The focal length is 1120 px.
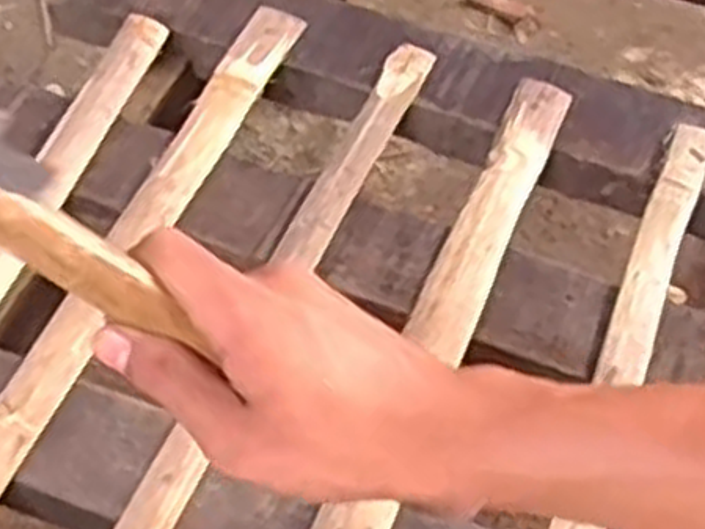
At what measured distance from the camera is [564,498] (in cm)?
36.2

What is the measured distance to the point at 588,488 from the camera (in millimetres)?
357

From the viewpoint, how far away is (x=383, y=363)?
0.38 meters

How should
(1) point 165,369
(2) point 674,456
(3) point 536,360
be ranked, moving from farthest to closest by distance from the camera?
(3) point 536,360 → (1) point 165,369 → (2) point 674,456

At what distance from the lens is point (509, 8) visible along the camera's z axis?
117.7 centimetres

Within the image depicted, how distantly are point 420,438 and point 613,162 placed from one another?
0.985ft

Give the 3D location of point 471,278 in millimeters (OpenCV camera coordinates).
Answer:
(60, 7, 561)

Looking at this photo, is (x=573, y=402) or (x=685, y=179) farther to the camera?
(x=685, y=179)

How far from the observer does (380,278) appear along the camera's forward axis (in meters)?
0.57

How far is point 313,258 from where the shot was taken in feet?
1.87

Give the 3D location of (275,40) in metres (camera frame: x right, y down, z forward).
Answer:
(-0.045, -0.132, 0.656)

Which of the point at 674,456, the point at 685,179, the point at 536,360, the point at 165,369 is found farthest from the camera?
the point at 685,179

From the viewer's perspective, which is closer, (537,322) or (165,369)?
(165,369)

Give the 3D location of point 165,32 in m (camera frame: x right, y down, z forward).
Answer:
(-0.110, -0.137, 0.663)

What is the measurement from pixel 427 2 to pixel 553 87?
1.814ft

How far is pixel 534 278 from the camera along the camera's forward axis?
0.57m

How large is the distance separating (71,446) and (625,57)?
79.6 centimetres

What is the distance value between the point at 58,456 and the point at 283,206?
0.17m

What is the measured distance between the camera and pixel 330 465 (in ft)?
1.21

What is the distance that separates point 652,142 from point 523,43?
0.56 m

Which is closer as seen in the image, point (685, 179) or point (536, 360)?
point (536, 360)

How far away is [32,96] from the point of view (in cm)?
63.1

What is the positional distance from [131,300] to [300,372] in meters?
0.06
